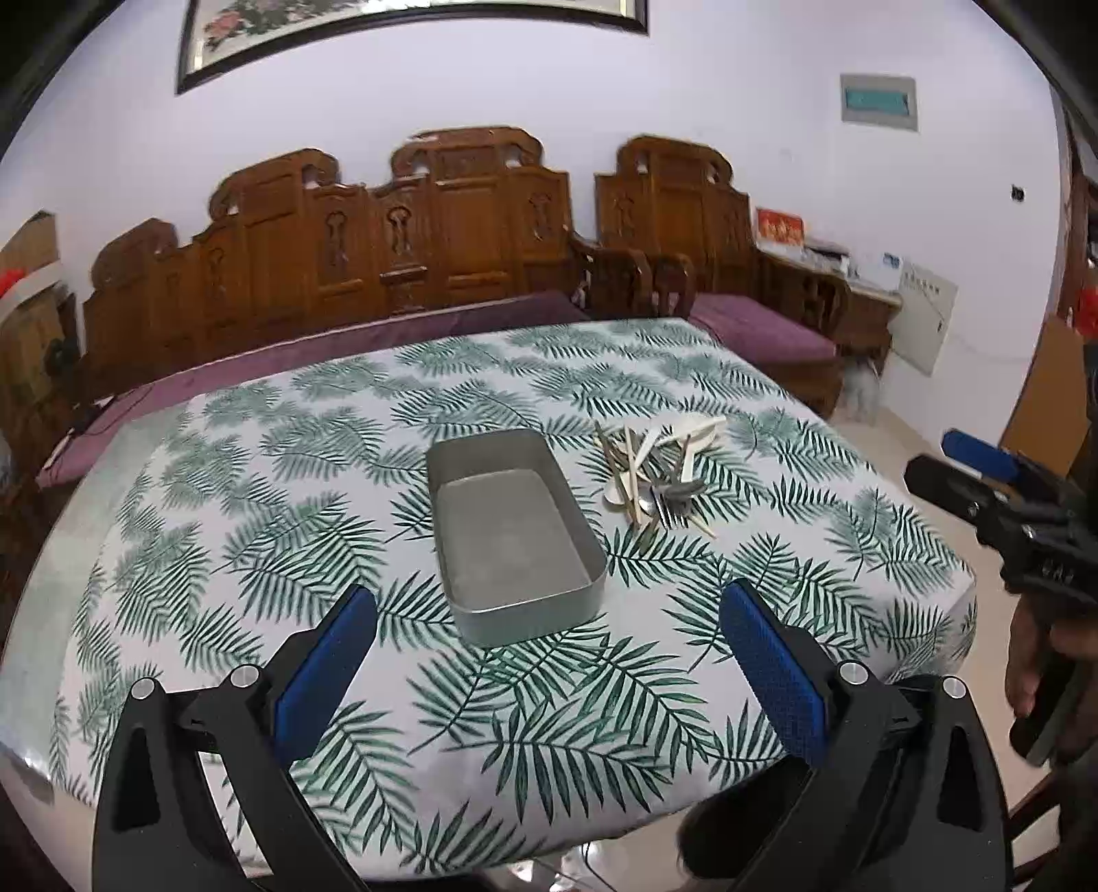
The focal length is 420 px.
1. Can I get the width of the grey tray?
a) 64 mm b) 137 mm c) 294 mm d) 30 mm
b
